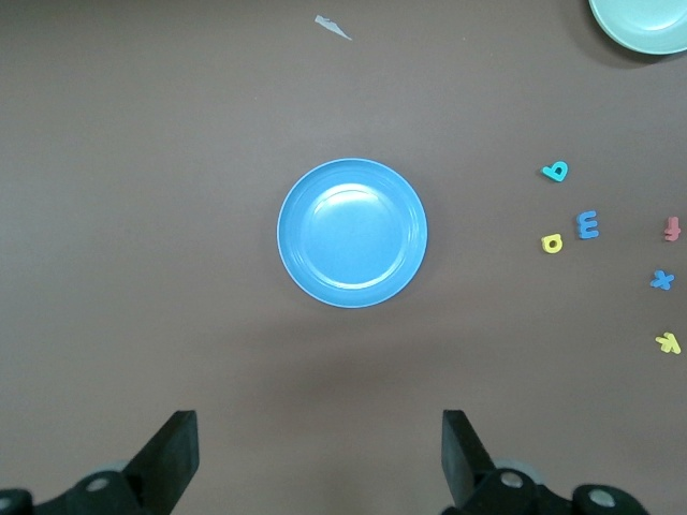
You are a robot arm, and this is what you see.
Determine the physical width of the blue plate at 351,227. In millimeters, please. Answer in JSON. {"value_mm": 196}
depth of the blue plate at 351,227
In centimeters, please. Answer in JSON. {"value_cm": 56.5}
